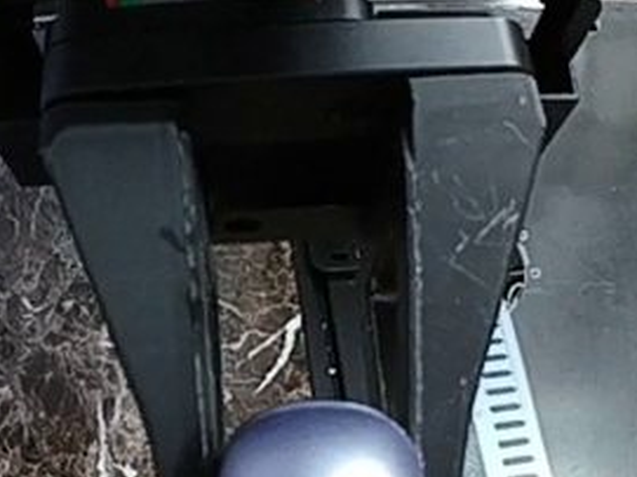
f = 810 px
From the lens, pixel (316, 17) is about 0.110 metres away.
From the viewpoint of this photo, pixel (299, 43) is 0.109 metres away.
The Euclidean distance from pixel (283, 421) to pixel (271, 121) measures 0.044 metres.
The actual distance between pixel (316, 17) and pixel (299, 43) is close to 0.005 metres.
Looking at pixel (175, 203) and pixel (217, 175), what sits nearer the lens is pixel (175, 203).
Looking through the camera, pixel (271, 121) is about 0.117 metres away.
